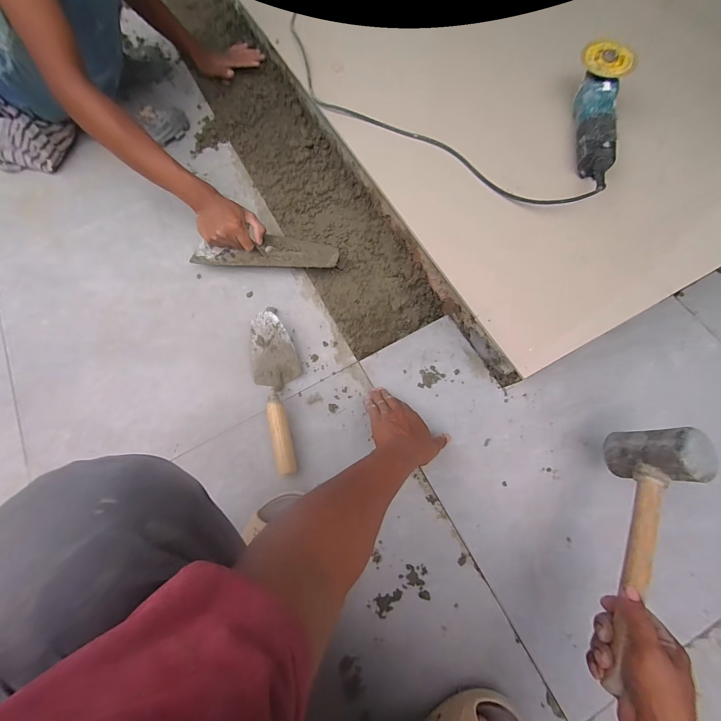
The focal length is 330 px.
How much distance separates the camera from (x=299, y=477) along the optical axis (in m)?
0.570

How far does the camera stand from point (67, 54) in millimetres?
529

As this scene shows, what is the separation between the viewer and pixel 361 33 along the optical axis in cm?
73.9

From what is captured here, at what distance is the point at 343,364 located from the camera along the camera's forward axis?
2.059ft

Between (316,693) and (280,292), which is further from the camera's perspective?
(280,292)

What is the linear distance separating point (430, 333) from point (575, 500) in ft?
1.183

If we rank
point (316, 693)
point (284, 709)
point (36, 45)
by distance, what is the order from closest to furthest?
1. point (284, 709)
2. point (316, 693)
3. point (36, 45)

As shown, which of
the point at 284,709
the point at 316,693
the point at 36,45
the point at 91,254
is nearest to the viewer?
the point at 284,709

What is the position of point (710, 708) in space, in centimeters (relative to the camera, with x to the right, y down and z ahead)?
(49.2, 48.9, 46.9)

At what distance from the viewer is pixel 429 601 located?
49.9 centimetres

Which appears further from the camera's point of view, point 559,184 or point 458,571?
point 559,184

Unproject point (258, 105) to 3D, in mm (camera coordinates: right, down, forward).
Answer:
(-257, -642, 839)

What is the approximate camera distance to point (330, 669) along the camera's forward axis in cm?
47.0

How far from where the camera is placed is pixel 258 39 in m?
0.900

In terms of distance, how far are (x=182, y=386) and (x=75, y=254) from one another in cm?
43.1

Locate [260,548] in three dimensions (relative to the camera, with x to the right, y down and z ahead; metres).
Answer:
(-0.074, 0.139, 0.246)

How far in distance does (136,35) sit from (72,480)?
1.364m

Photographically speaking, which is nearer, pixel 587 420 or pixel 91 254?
pixel 587 420

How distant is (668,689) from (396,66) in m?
1.062

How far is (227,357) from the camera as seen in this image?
24.78 inches

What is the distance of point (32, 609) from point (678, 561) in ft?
2.574

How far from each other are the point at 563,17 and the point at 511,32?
0.559ft

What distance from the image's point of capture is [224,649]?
0.152 metres
